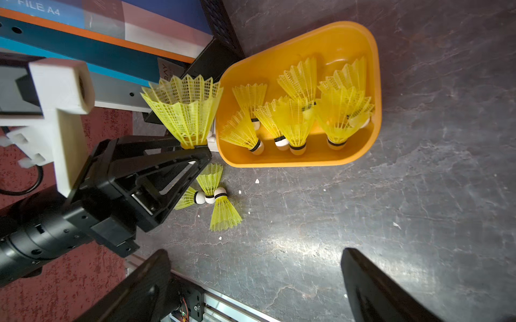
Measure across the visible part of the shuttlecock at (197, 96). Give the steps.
Physical size ≈ 5.9 cm
Endpoints: (163, 124), (217, 82)
Size in pixels = √((217 - 163)² + (124 - 82)²) = 68 px
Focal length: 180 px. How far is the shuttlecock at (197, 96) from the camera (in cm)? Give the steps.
Distance = focal length × physical size / size in pixels = 180 × 5.9 / 68 = 15.6 cm
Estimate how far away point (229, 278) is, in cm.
39.4
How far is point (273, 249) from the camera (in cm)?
33.8
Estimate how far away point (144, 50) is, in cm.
29.1
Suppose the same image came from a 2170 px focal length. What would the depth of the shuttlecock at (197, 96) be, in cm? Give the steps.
Distance = focal length × physical size / size in pixels = 2170 × 5.9 / 68 = 188.3 cm
